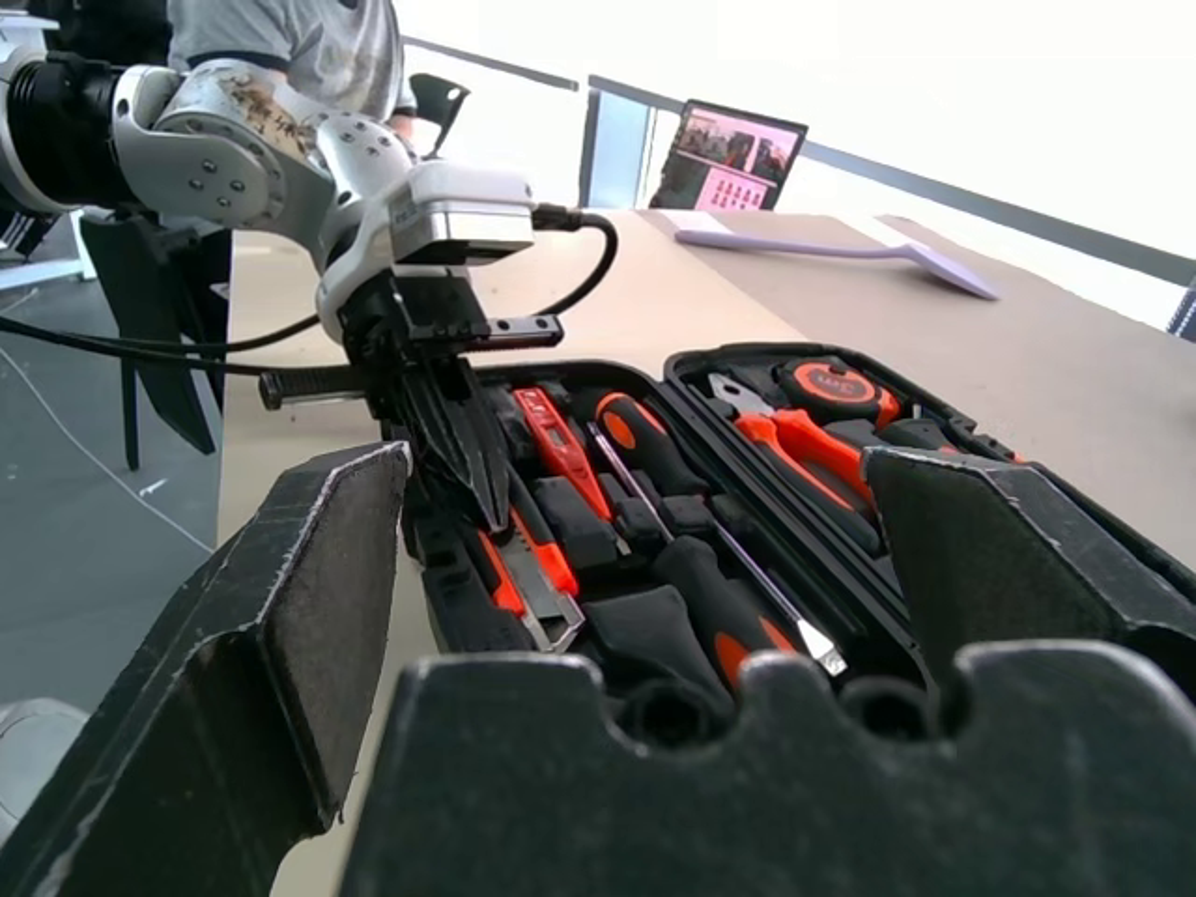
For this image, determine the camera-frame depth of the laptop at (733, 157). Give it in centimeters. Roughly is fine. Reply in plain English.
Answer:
Seen from the camera, the laptop at (733, 157) lies at a depth of 114 cm.
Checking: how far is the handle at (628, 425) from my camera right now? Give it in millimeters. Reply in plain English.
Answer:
The handle at (628, 425) lies at roughly 350 mm from the camera.
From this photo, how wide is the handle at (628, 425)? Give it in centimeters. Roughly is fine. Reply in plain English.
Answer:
The handle at (628, 425) has a width of 2 cm.
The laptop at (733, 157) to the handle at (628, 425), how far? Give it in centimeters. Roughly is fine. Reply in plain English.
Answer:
The segment joining the laptop at (733, 157) and the handle at (628, 425) has a length of 93 cm.
